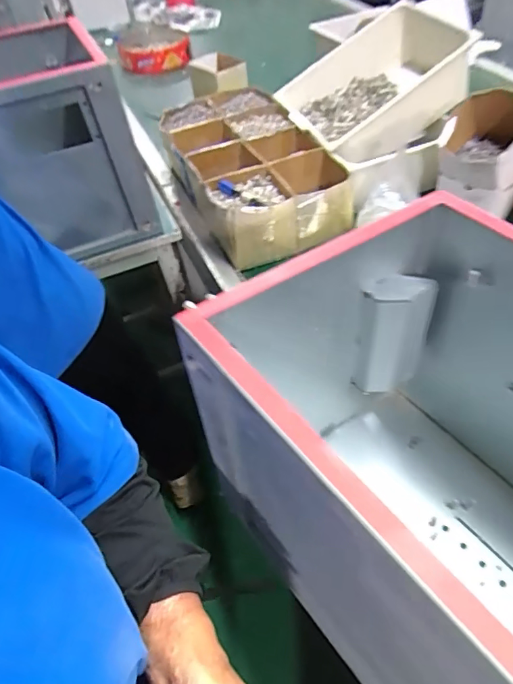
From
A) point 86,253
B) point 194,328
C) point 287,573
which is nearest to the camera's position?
point 194,328

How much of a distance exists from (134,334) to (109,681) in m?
1.45

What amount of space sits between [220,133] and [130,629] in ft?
3.44

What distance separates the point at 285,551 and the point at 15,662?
32.8 centimetres

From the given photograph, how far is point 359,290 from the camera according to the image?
508 millimetres

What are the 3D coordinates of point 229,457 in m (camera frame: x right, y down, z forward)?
(-0.026, 0.112, 0.454)

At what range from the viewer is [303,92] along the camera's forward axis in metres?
1.24

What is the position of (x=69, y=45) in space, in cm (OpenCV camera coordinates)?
(-34.3, -54.5, 98.8)

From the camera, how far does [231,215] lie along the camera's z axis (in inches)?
34.28

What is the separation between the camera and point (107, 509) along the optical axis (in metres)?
0.34

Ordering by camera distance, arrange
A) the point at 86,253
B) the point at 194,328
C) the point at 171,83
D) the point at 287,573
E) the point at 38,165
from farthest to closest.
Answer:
the point at 171,83
the point at 86,253
the point at 38,165
the point at 287,573
the point at 194,328

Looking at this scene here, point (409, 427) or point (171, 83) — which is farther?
point (171, 83)

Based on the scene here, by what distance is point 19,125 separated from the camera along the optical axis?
0.86 meters

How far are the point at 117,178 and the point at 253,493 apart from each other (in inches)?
28.24

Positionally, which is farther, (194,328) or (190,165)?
(190,165)

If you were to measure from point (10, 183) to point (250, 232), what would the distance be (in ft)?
1.38

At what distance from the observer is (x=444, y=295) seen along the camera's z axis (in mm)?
503

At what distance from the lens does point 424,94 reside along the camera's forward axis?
38.53 inches

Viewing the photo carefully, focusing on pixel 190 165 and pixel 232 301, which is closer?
pixel 232 301

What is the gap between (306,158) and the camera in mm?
955

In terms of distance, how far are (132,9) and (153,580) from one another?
7.200ft

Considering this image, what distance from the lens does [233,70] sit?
4.030ft

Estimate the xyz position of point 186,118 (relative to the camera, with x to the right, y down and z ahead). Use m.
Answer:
(-0.149, -0.487, 1.132)
